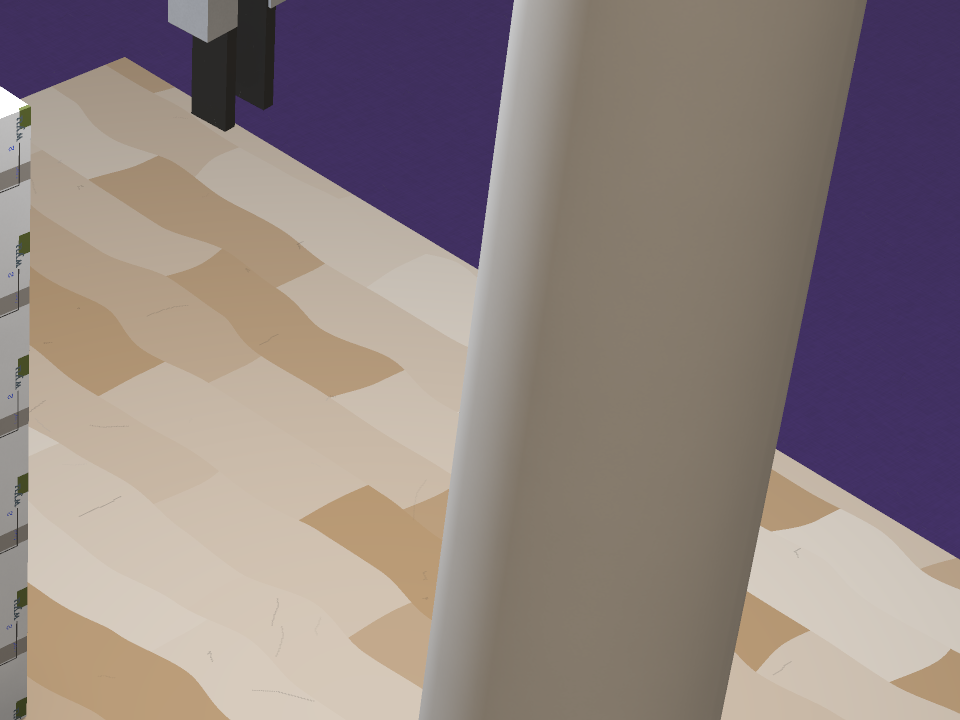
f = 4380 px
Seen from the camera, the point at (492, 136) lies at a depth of four hundred three centimetres.
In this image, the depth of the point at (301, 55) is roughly four hundred thirteen centimetres.
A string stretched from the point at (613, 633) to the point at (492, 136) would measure three hundred four centimetres.
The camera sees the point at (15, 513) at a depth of one hundred seventy-two centimetres.
